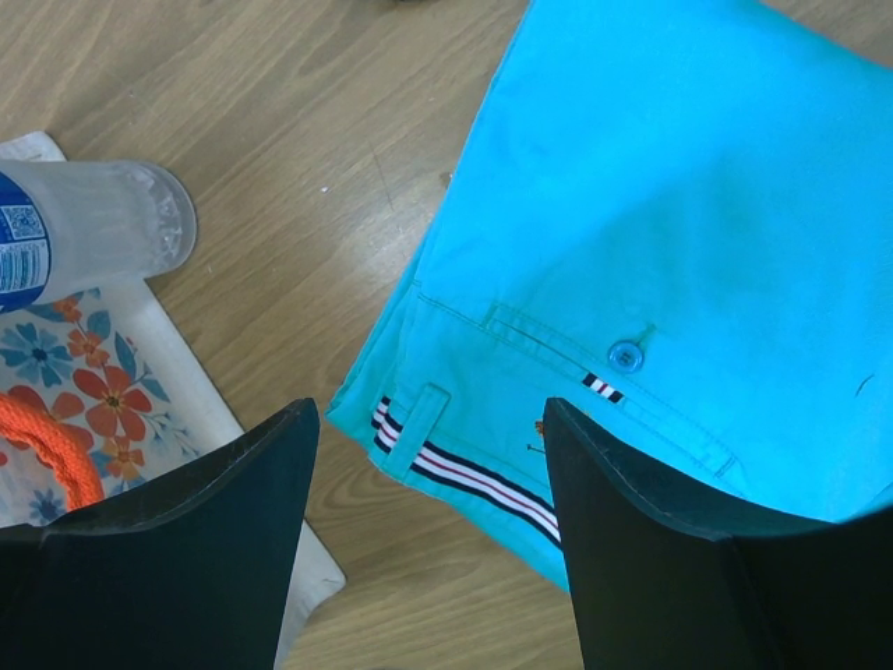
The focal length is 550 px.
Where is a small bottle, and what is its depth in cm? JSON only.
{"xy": [85, 226], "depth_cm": 24.7}
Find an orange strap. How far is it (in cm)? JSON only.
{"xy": [25, 425], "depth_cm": 22.7}
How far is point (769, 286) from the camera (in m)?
0.223
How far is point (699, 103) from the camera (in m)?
0.209
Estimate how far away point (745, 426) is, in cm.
24.3
